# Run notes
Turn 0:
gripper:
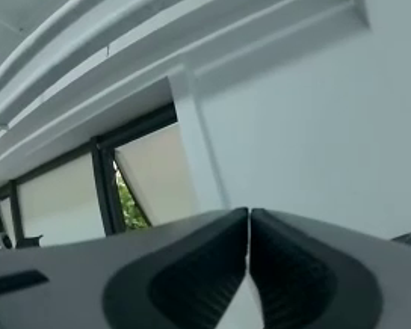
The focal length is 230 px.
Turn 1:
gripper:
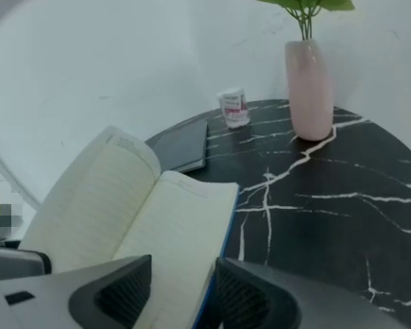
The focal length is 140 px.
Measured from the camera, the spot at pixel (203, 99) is 645 millimetres away.
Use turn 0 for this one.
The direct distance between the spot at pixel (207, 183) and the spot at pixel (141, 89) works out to 660 millimetres.
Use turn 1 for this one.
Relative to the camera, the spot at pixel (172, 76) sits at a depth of 552 millimetres.
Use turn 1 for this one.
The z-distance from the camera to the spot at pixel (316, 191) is 122 millimetres.
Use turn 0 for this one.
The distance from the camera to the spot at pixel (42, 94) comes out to 1476 millimetres.
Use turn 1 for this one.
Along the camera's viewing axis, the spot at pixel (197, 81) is 607 millimetres out.
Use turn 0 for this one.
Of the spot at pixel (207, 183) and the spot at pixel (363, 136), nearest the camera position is the spot at pixel (363, 136).
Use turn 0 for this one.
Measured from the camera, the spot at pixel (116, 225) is 1693 millimetres away.
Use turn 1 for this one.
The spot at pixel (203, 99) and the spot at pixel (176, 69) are 178 millimetres apart.
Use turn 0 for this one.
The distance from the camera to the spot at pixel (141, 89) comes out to 1257 millimetres.
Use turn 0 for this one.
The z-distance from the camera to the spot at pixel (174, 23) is 1068 millimetres.
